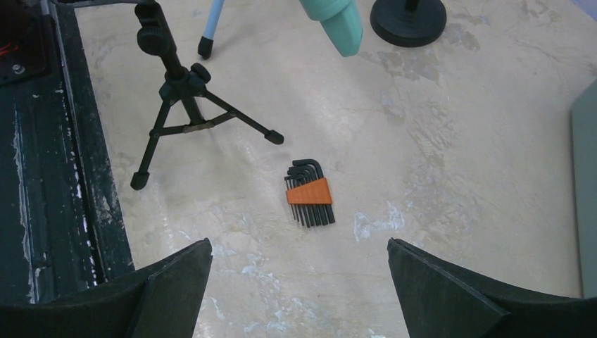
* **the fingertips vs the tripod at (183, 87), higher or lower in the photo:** lower
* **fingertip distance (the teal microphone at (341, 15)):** 14 centimeters
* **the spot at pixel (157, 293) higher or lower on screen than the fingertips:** lower
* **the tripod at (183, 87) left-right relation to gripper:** left
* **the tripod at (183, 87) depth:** 28 centimeters
